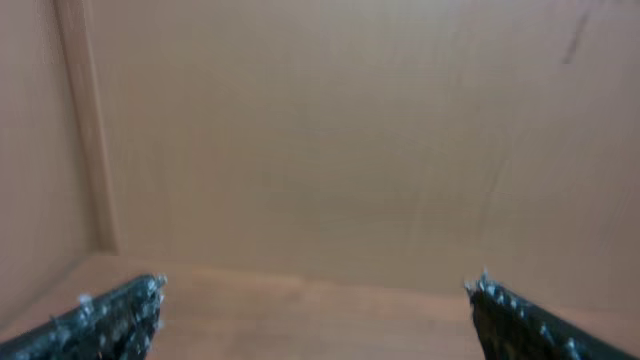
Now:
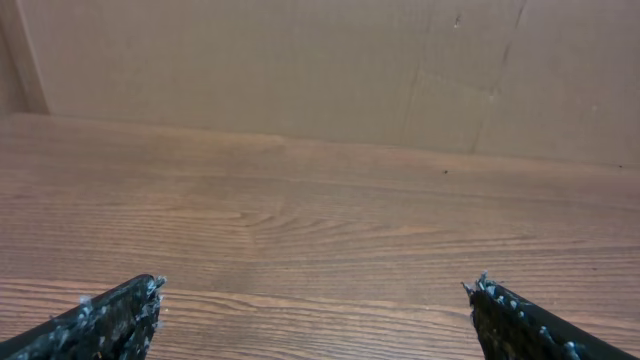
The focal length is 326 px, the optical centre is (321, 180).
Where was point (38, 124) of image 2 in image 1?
[110, 267]
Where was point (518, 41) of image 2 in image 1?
[490, 215]
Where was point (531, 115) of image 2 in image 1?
[508, 267]
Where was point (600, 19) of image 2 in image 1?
[555, 202]
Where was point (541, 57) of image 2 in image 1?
[511, 226]
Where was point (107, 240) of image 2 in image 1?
out of view
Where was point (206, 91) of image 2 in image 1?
[240, 243]
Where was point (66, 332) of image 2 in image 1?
on the gripper
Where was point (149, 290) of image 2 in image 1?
on the gripper
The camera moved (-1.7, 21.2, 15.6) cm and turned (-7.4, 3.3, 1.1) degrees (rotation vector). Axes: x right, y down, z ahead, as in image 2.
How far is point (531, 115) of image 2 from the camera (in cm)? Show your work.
Match in image 1: (508, 267)
Lens distortion: small
Corrected for the turn = (508, 267) rotated by (7.4, -3.3, -1.1) degrees = (481, 218)
Shift in y = 218 - 115 = 103 px
Pixels from centre = 218 - 180 = 38 px
Depth = (focal length * move down - pixels from centre * move ahead) / shift = (326 * 21.2 - 38 * 15.6) / 103 = (6911.2 - 592.8) / 103 = 6318.4 / 103 = 61.3 cm
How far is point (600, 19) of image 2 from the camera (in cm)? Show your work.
Match in image 1: (555, 202)
Lens distortion: small
Corrected for the turn = (555, 202) rotated by (7.4, -3.3, -1.1) degrees = (528, 156)
Shift in y = 156 - 19 = 137 px
Pixels from centre = 156 - 180 = -24 px
Depth = (focal length * move down - pixels from centre * move ahead) / shift = (326 * 21.2 - (-24) * 15.6) / 137 = (6911.2 - (-374.4)) / 137 = 7285.6 / 137 = 53.2 cm
